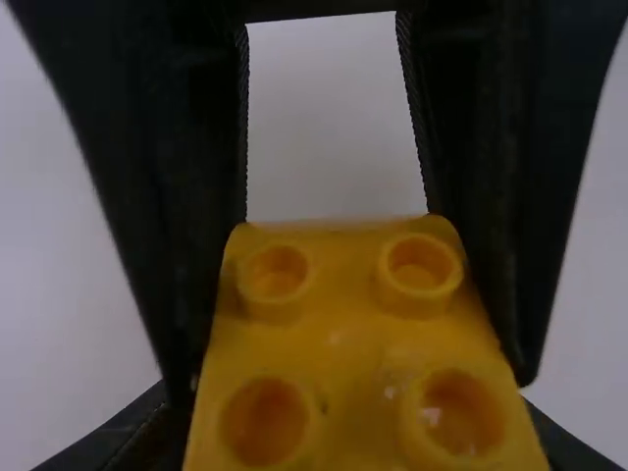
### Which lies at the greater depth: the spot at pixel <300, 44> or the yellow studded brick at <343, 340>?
the spot at pixel <300, 44>

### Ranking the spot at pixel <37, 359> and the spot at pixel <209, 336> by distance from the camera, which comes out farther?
the spot at pixel <37, 359>

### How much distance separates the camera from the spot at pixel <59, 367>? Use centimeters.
10.6 cm

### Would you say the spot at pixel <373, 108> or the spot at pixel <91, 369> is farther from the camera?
the spot at pixel <373, 108>

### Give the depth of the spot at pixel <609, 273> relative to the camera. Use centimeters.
12.5 cm

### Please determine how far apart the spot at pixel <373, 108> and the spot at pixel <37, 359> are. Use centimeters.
16.3 cm

